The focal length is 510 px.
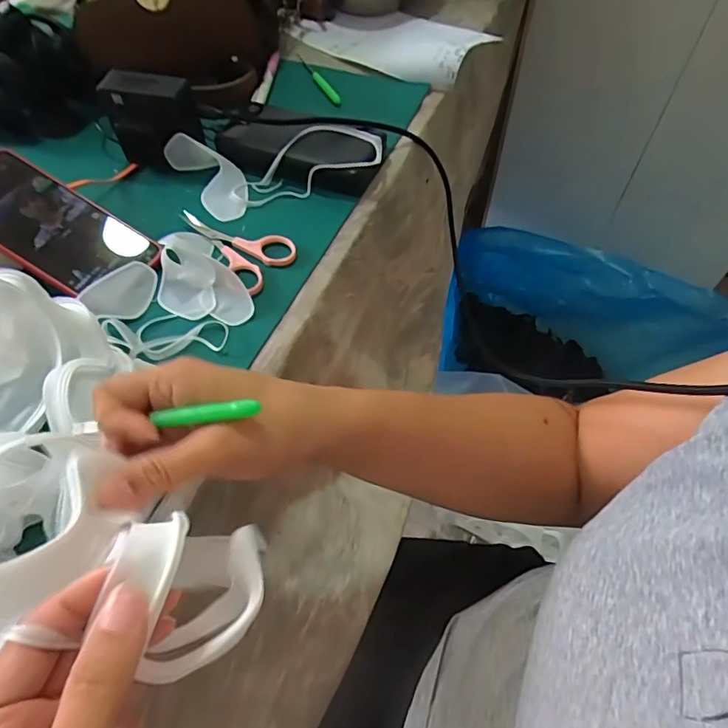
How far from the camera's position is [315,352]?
41.2 centimetres

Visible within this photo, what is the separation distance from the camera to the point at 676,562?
0.684 feet

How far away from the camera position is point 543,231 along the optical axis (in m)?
1.24

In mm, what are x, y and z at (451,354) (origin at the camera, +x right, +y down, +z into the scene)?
(221, -25, 1295)

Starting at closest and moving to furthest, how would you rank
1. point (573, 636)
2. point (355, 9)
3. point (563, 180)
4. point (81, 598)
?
point (81, 598)
point (573, 636)
point (355, 9)
point (563, 180)

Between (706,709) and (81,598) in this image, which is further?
(81,598)

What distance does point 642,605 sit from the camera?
0.21 m

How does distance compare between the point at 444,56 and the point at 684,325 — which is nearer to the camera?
the point at 444,56

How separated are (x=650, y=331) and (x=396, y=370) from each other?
717mm

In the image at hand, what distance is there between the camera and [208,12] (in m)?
0.52

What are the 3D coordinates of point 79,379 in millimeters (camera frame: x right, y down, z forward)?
(-188, 10, 339)

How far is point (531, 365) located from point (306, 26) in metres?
0.87

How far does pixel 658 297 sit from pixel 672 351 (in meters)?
0.14

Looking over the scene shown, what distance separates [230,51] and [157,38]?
0.244ft

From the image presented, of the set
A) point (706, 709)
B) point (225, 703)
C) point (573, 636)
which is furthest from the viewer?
point (225, 703)

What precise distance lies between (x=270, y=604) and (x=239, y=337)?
20.2 centimetres

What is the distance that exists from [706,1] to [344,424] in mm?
973

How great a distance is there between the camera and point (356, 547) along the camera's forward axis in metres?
0.43

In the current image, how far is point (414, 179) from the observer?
535mm

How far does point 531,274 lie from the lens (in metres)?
1.10

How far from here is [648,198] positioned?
116.4 centimetres

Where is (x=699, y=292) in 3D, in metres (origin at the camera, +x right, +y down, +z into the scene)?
(0.598, -0.128, 0.914)

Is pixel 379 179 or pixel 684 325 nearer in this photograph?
pixel 379 179
